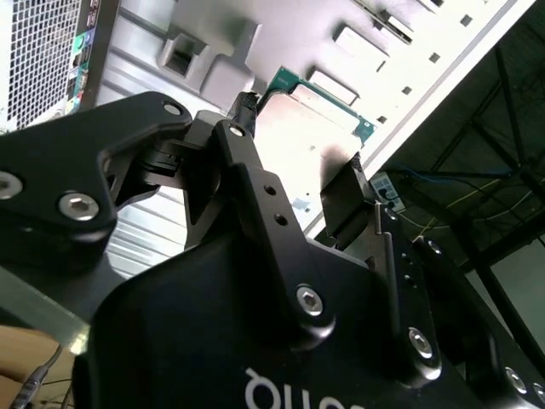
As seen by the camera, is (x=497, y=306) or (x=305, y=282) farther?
(x=497, y=306)

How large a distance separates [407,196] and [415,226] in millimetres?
206

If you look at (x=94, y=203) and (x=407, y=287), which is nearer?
(x=94, y=203)

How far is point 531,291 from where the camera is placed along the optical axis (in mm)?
1132

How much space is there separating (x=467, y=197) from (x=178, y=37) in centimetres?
148.1

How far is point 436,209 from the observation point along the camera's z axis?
1474mm

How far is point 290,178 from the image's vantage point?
15.4 centimetres

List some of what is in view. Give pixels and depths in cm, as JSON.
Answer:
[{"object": "cpu", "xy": [317, 119], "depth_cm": 13.8}]

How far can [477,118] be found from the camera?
4.015 feet

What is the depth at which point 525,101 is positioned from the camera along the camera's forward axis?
120.4 centimetres

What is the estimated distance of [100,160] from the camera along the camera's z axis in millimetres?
75

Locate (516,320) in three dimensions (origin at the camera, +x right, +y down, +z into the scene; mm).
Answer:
(815, 390, 1106)

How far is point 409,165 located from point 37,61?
4.395 ft

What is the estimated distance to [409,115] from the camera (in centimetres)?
38.4

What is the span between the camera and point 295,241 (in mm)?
80

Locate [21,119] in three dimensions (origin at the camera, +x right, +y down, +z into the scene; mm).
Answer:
(-195, -65, 261)

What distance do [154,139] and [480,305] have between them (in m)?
0.113

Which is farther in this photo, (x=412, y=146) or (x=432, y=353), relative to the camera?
(x=412, y=146)
